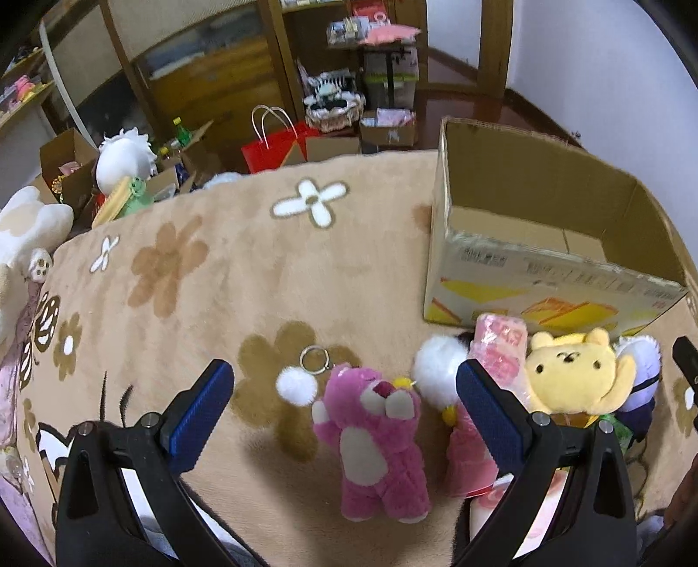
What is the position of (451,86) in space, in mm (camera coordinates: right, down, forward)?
(749, -1402, 1411)

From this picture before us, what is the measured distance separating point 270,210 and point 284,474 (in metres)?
0.284

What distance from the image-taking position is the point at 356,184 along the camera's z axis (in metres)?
0.316

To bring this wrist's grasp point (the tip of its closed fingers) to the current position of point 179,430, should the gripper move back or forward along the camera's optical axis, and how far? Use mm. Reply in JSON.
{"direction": "back", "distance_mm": 70}

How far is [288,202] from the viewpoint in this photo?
1.049 ft

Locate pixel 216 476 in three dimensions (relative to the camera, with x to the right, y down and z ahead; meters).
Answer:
(-0.110, 0.163, 0.166)

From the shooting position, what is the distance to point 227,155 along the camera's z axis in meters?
1.165

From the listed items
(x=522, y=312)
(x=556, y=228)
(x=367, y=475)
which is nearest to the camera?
(x=367, y=475)

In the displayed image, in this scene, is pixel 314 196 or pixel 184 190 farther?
pixel 184 190

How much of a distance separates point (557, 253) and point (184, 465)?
18.1 centimetres

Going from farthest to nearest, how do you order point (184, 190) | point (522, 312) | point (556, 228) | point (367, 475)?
point (184, 190) → point (556, 228) → point (522, 312) → point (367, 475)

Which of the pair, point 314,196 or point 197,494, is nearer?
point 197,494

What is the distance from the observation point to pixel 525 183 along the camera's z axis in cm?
20.9

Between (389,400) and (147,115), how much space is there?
58.78 inches

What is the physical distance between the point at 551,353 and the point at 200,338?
0.305 meters

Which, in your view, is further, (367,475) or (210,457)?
(210,457)

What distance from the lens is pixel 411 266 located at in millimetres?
250

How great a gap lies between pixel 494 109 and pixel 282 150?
1.577 meters

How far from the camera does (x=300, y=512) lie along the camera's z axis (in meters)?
0.150

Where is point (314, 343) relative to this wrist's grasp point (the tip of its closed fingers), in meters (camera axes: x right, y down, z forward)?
(-0.026, 0.015, 0.093)

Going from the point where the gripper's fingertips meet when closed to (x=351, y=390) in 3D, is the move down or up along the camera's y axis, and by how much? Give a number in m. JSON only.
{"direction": "down", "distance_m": 0.031}

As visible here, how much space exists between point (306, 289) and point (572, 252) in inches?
11.67

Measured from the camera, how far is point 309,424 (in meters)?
0.189

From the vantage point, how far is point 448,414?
0.164m

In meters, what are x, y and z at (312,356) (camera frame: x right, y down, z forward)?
(-0.028, 0.060, 0.218)

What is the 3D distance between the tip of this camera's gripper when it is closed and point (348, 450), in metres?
0.071

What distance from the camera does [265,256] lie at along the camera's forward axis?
27.7cm
